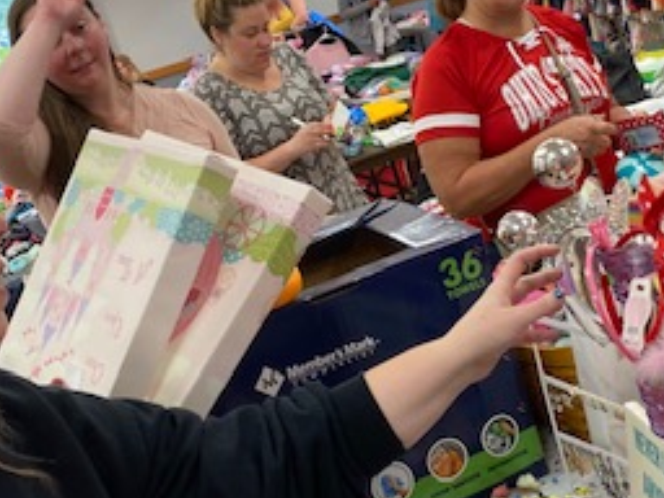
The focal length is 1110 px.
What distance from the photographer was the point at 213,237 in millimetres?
1394

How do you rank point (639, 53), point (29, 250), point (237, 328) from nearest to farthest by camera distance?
point (237, 328) → point (29, 250) → point (639, 53)

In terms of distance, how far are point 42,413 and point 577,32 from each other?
6.16 ft

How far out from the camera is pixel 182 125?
2555 millimetres

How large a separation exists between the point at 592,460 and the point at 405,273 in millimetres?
418

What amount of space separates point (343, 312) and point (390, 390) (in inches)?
15.7

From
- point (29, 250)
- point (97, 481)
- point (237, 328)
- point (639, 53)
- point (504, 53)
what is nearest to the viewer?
point (97, 481)

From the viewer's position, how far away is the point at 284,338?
5.46 feet

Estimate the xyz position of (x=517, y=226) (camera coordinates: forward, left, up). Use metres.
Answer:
(1.30, -0.22, 0.03)

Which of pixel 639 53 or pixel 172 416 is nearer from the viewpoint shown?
pixel 172 416

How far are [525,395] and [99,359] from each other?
0.75m

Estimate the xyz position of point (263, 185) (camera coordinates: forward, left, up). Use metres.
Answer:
(1.41, 0.08, 0.08)

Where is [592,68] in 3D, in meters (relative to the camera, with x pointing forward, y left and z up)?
(2.54, -0.60, 0.42)

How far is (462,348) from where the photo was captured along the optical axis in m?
1.30

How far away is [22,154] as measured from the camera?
2.12m

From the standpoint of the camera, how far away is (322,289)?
1.71 m

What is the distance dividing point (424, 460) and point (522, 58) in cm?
104

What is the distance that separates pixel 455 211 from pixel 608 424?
2.93 feet

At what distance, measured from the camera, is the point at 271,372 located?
1659 mm

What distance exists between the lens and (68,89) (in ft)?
7.48

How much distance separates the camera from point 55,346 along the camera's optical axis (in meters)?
1.50

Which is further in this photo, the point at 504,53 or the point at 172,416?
the point at 504,53

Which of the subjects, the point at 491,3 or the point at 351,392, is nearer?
the point at 351,392
